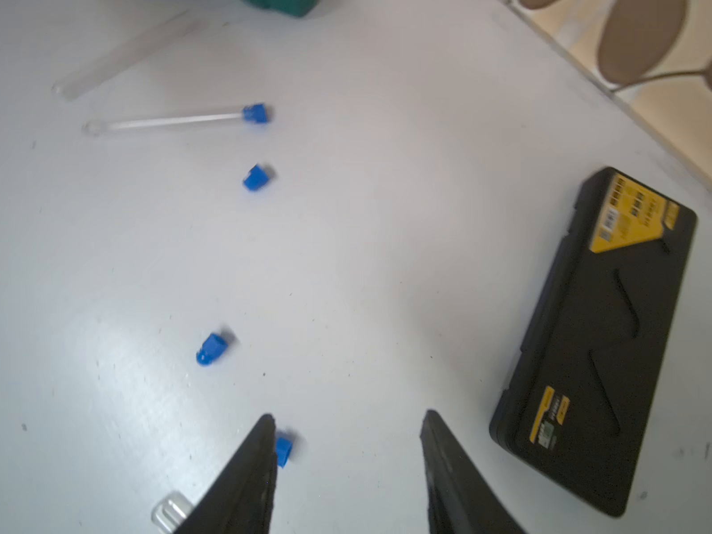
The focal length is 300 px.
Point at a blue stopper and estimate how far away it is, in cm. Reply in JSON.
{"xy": [256, 112], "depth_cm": 29.1}
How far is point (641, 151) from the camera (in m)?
0.338
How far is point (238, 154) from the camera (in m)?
0.284
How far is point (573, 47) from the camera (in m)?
0.341
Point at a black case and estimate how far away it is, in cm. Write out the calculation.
Location: (593, 347)
Edges: (552, 480), (662, 195)
Size in pixels = √((662 − 552)² + (480 − 195)²) = 305 px
Real size ≈ 25.6 cm
Depth = focal length × real size ÷ size in pixels = 300 × 25.6 ÷ 305 = 25.2 cm
